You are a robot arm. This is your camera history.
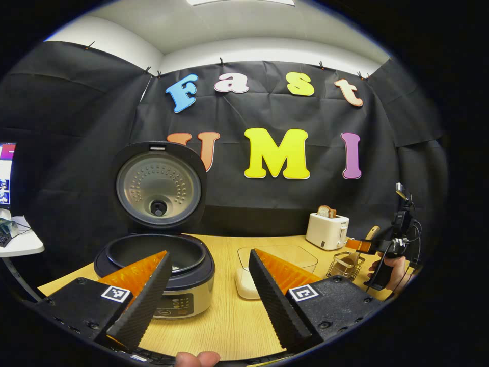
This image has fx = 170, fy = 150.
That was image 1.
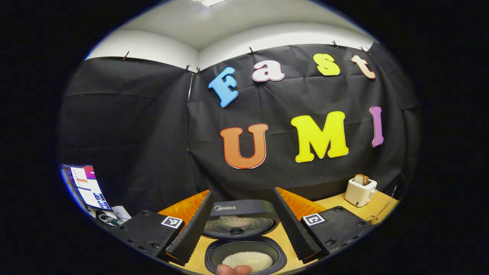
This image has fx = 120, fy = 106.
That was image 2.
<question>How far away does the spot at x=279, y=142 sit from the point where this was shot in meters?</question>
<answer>0.650 m</answer>
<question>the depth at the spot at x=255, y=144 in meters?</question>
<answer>0.702 m</answer>
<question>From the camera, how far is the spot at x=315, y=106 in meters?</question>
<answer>0.562 m</answer>
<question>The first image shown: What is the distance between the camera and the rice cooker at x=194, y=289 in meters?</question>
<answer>0.163 m</answer>
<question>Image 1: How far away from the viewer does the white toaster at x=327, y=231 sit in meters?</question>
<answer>0.578 m</answer>
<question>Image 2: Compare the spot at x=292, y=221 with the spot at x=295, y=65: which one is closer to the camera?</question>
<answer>the spot at x=292, y=221</answer>
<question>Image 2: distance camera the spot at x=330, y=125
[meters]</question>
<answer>0.528 m</answer>
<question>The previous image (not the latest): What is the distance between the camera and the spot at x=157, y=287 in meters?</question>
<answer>0.078 m</answer>
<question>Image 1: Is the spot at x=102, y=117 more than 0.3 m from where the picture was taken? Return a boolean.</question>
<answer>true</answer>
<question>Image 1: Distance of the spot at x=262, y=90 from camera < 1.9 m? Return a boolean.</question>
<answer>true</answer>
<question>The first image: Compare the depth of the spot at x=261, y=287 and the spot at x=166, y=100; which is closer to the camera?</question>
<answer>the spot at x=261, y=287</answer>
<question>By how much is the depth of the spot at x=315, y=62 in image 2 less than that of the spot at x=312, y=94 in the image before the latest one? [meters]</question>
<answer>0.217 m</answer>
